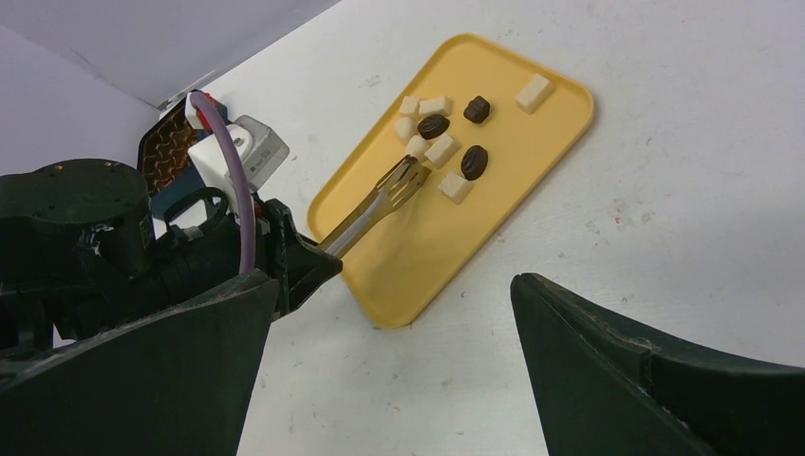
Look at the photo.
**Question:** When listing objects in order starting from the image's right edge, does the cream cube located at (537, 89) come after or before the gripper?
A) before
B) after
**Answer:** A

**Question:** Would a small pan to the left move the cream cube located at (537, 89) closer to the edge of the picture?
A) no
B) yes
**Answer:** B

